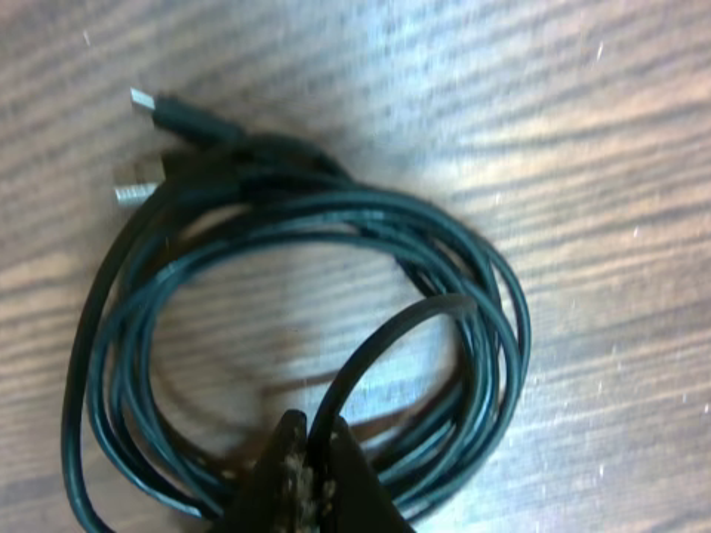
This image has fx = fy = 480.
Q1. How far from the camera would you say the spot at pixel column 523, row 505 is?
A1. The depth at the spot at pixel column 523, row 505 is 7.4 inches.

Q2. Is the spot at pixel column 91, row 231 further away from the camera than the spot at pixel column 621, row 394? Reply YES or NO.
A2. NO

Q3. how far apart the spot at pixel column 621, row 394 and the spot at pixel column 455, row 372
A3. The straight-line distance between the spot at pixel column 621, row 394 and the spot at pixel column 455, row 372 is 2.4 inches.

Q4. Report the depth value at the spot at pixel column 455, row 372.
A4. The spot at pixel column 455, row 372 sits 6.5 inches from the camera.

